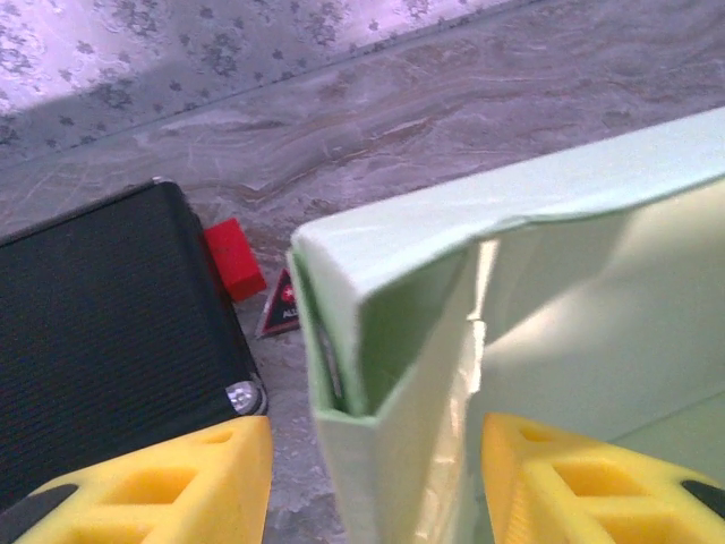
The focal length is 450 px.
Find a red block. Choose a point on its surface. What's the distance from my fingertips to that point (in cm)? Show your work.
Where the fingertips would meet: pixel (374, 440), depth ≈ 9.3 cm
Red block: pixel (238, 266), depth ≈ 35.3 cm
Ahead = object depth - fingertip depth = 35.3 - 9.3 = 26.0 cm
Right of the fingertips ≈ -10.4 cm
Down from the fingertips ≈ -4.0 cm
Distance = √(ahead² + right² + down²) = √(26.0² + (-10.4)² + (-4.0)²) = 28.3 cm
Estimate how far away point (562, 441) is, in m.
0.075
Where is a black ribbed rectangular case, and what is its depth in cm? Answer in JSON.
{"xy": [127, 357], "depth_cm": 28.4}
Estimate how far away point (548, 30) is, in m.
0.515
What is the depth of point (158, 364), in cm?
28.1
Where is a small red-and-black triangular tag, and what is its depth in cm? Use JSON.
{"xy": [280, 317], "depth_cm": 35.6}
